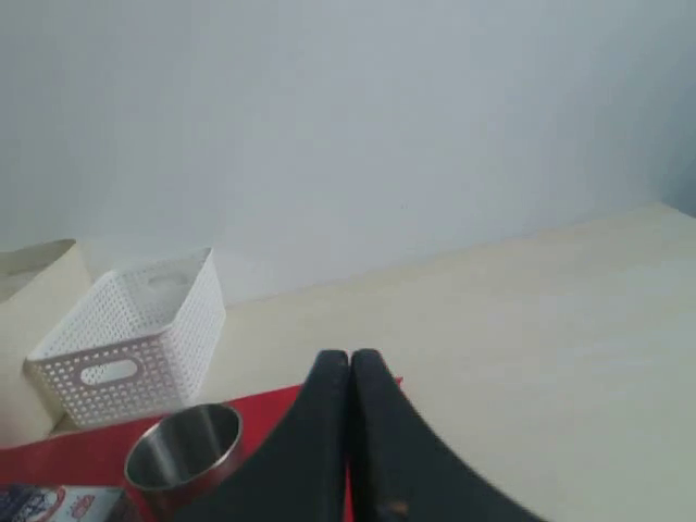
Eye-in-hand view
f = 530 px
What is the separation between the fingertips and the white lattice basket at (128, 353)?
A: 443 millimetres
B: 222 millimetres
C: 314 millimetres
Answer: A
